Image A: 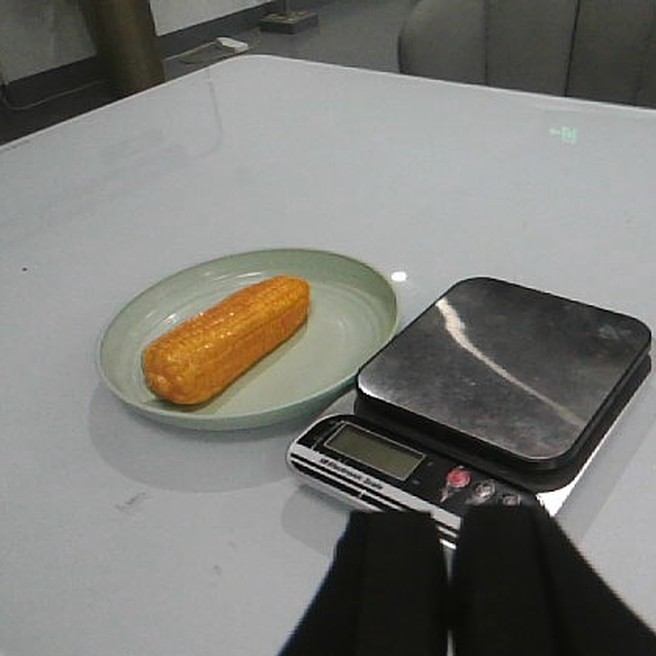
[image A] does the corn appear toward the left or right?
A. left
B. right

A. left

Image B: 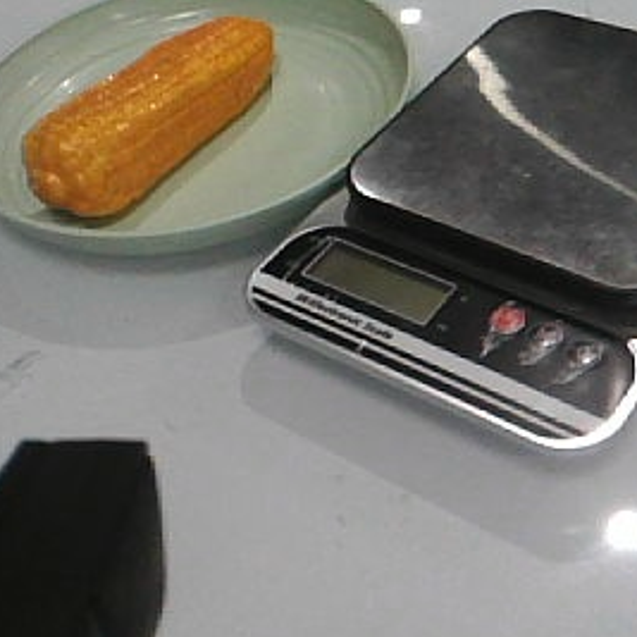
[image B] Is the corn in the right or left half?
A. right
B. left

B. left

